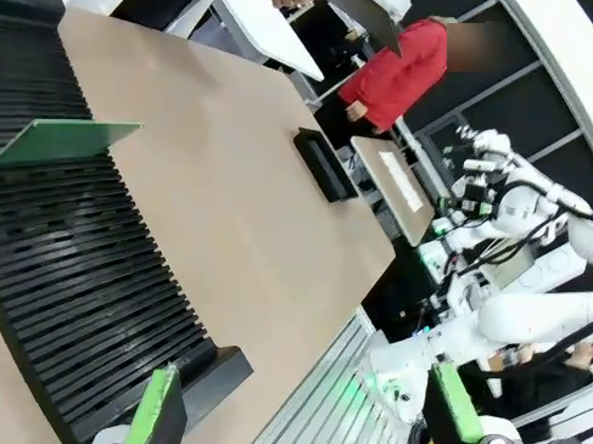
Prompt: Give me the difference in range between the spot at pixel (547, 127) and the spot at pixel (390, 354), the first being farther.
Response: 315.7 cm

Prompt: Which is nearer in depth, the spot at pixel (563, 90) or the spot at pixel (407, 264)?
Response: the spot at pixel (407, 264)

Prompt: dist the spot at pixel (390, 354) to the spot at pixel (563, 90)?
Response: 435.6 cm

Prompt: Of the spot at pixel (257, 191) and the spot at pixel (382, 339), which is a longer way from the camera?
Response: the spot at pixel (382, 339)

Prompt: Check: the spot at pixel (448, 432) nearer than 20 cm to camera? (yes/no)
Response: yes

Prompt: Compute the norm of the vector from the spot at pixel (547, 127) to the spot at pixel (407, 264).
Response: 327.2 cm

